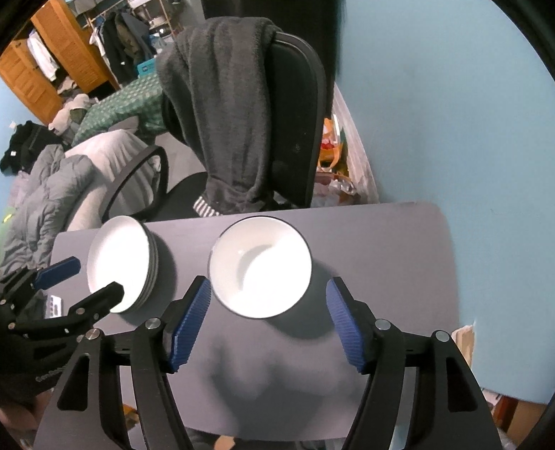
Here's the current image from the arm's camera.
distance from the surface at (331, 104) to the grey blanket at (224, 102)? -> Approx. 751 mm.
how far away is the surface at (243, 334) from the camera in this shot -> Approx. 285 mm.
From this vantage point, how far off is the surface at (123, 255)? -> Approx. 328 mm.
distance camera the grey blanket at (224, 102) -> Approx. 356 mm.
